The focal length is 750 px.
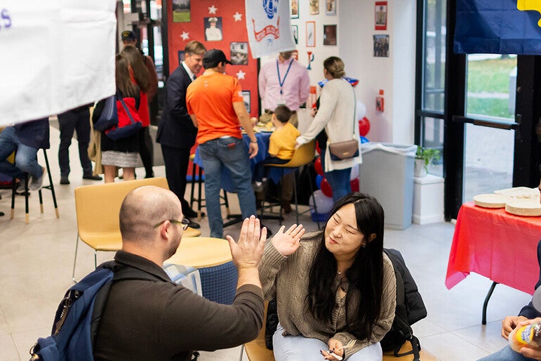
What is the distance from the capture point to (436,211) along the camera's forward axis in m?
7.65

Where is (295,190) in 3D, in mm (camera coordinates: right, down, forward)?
(245, 102, 7622)

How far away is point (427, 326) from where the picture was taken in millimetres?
4959

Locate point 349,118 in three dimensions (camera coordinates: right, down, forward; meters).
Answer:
(0.72, -0.57, 6.92)

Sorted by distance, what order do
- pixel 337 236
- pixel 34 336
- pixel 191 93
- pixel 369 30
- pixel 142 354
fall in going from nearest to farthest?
pixel 142 354
pixel 337 236
pixel 34 336
pixel 191 93
pixel 369 30

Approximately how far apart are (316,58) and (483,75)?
257 cm

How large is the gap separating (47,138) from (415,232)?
3.79 metres

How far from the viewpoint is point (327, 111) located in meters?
6.93

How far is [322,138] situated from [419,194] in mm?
1107

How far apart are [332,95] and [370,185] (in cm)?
111

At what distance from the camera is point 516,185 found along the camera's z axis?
6.82 meters

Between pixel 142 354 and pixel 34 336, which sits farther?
pixel 34 336

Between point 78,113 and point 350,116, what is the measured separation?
3459 mm

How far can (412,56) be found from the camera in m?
7.78

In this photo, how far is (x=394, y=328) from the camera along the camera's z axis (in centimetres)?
338

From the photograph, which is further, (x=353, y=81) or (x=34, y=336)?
(x=353, y=81)

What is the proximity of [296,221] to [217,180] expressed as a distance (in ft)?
3.48

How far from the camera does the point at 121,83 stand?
706cm

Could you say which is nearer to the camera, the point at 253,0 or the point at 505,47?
the point at 505,47

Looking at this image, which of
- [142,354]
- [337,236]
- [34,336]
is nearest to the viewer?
[142,354]

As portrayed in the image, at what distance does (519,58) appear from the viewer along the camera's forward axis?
6.56 m

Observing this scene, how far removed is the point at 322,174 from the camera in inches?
298

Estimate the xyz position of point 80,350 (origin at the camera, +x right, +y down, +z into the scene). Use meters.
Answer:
(-0.55, 0.49, 2.17)
